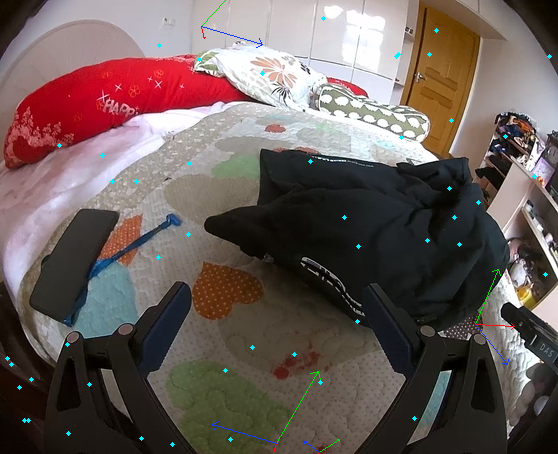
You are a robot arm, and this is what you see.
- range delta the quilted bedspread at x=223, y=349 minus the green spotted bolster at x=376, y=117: -446mm
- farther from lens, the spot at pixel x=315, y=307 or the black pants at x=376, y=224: the black pants at x=376, y=224
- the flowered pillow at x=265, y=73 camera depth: 561mm
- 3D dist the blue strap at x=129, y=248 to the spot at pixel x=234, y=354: 151mm
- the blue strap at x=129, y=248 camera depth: 187mm
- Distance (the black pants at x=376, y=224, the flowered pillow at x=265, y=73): 612mm
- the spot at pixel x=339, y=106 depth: 592mm
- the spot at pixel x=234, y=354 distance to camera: 136mm
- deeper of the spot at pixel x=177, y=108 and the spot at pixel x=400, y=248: the spot at pixel x=177, y=108
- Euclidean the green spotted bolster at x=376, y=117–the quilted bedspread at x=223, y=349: 736mm
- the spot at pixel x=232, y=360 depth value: 133mm
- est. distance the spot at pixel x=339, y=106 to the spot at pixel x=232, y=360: 711mm
